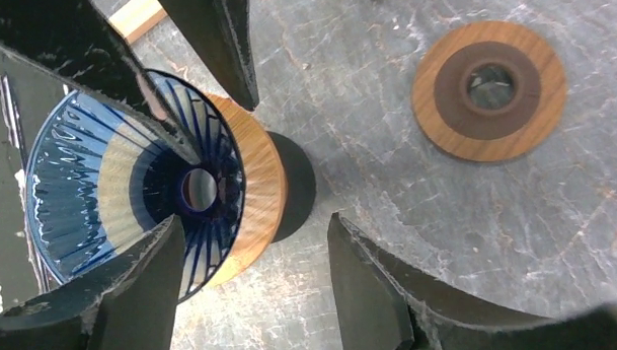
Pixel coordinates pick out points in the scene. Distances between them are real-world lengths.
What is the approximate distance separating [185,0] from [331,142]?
8.76 inches

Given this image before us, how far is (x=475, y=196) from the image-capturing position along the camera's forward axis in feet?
1.097

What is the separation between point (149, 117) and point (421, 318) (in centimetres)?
10.0

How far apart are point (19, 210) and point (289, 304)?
269 mm

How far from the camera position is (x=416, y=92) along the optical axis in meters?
0.331

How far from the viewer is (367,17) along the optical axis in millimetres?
349

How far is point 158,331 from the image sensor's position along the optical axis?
10.8cm

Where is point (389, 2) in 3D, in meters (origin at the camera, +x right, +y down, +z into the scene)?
(0.061, -0.133, 0.347)

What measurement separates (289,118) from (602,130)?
0.220 metres

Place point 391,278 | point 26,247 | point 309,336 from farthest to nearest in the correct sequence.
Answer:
point 26,247, point 309,336, point 391,278

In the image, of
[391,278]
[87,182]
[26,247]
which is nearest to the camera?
[391,278]

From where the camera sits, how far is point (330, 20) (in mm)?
353

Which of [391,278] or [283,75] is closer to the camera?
[391,278]

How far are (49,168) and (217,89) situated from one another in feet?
0.671

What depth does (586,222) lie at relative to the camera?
32.4 centimetres

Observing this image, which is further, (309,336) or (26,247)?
(26,247)

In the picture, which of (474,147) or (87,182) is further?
(474,147)

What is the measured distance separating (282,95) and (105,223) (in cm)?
19.2

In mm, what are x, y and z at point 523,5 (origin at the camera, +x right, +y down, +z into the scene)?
(153, -122, 333)

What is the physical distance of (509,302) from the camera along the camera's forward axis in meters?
0.329

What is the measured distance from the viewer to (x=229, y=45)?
0.463ft

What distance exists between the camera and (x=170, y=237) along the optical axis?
0.123m

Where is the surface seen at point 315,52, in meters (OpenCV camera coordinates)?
(0.005, -0.098, 0.354)
